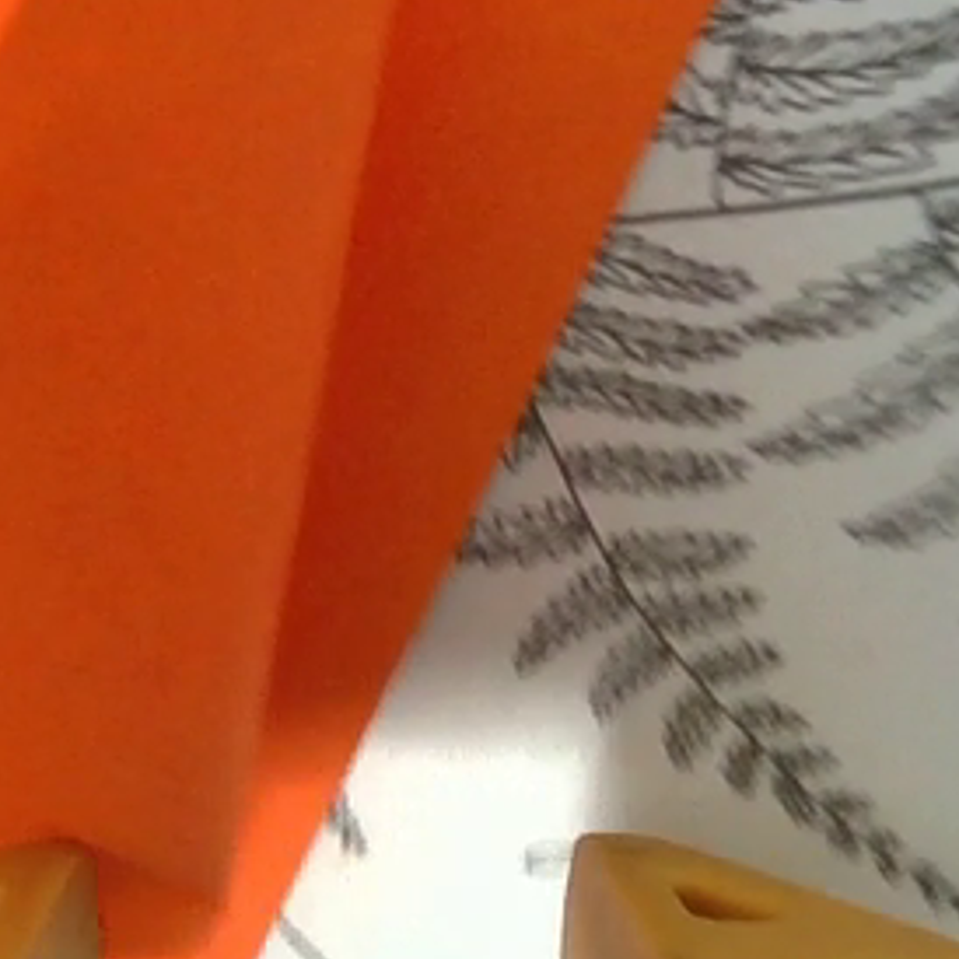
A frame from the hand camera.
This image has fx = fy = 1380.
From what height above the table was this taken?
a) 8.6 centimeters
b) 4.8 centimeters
a
